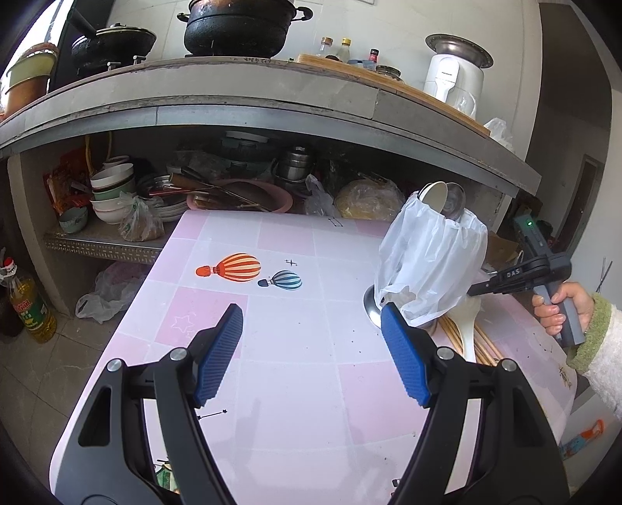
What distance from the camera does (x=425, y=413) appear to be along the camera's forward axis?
0.619 ft

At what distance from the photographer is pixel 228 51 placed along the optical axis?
38.5 cm

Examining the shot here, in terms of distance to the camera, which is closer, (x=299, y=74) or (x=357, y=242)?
(x=299, y=74)

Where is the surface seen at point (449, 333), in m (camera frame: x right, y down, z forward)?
(0.203, 0.128, 0.294)

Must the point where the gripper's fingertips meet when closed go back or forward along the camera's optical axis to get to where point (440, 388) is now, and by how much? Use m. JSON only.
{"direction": "back", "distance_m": 0.071}

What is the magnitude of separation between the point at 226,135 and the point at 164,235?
0.39 m

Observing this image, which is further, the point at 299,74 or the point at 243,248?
the point at 243,248

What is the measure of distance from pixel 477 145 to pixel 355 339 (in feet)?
1.49

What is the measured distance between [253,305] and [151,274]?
0.16m

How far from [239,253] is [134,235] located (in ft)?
1.21

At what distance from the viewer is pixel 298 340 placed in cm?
25.5

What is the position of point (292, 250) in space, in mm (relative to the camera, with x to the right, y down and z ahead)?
(-32, 5, 400)

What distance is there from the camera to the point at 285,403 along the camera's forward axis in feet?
0.61

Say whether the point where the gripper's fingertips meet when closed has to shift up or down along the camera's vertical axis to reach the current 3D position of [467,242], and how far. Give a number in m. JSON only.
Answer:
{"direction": "up", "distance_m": 0.040}

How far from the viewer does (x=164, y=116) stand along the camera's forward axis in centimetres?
31.8

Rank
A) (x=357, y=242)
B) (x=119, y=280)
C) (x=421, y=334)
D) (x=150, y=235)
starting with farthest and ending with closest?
(x=119, y=280)
(x=150, y=235)
(x=357, y=242)
(x=421, y=334)

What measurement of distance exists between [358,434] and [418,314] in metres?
0.14

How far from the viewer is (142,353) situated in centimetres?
18.4

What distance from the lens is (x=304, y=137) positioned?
2.626ft

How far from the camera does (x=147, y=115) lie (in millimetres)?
307

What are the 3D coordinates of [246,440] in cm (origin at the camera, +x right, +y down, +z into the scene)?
(-5.5, 16.2, 14.5)

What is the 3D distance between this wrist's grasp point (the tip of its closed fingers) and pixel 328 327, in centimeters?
16.3

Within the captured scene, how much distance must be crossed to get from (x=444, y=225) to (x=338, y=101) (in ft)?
0.82

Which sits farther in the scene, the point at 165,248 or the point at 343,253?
the point at 343,253

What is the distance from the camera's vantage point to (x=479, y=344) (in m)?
0.28

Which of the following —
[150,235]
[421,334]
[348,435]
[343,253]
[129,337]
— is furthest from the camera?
[150,235]

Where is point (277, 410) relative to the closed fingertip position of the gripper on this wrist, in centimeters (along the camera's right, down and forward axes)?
(-3.1, 11.4, 4.8)
